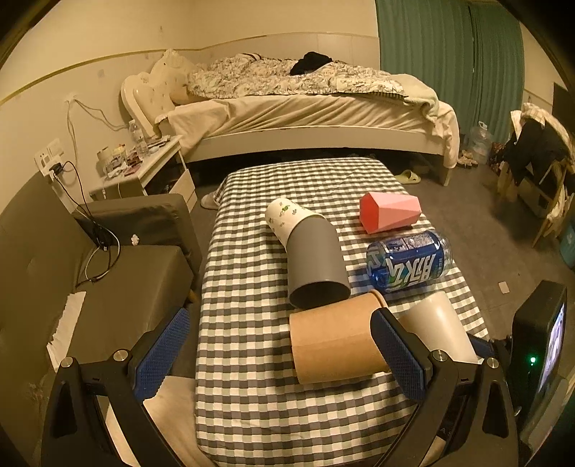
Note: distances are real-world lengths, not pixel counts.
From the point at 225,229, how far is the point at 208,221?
0.901 m

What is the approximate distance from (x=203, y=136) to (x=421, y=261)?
1317 mm

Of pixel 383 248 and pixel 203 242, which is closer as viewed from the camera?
pixel 383 248

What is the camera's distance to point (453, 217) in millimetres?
1050

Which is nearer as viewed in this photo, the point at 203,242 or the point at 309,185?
the point at 309,185

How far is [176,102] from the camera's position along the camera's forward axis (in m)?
1.257

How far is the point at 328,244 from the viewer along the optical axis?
0.256 metres

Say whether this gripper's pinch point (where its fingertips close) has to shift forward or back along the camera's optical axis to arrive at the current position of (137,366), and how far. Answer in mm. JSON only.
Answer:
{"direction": "back", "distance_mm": 71}

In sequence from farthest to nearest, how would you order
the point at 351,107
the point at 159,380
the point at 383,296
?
the point at 351,107, the point at 383,296, the point at 159,380

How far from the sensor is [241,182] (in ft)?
1.596

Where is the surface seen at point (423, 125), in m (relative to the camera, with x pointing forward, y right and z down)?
(0.993, 0.887, -0.739)

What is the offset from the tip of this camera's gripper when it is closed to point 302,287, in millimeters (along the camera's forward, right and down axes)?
(110, 25, 11)

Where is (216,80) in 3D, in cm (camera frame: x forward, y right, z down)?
(115.4, -42.3, -112.6)

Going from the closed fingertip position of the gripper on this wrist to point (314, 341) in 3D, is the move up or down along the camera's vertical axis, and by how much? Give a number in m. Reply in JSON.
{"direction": "down", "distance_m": 0.044}

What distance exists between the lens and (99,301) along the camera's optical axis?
1.752 feet

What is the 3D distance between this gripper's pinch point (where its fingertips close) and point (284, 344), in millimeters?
134

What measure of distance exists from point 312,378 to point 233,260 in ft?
0.696

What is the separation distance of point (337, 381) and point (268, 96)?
1.307m

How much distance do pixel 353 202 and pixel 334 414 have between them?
0.351 metres

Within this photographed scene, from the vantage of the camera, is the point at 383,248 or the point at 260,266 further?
the point at 260,266

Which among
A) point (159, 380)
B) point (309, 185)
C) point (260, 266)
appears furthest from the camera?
point (309, 185)

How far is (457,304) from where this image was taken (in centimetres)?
23.2

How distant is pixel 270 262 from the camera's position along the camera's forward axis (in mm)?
323

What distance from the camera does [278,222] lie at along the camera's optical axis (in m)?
0.308

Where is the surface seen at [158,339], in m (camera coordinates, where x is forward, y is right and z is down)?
(0.077, -0.051, 0.039)

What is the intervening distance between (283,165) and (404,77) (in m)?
1.604

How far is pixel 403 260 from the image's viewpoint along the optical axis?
0.734ft
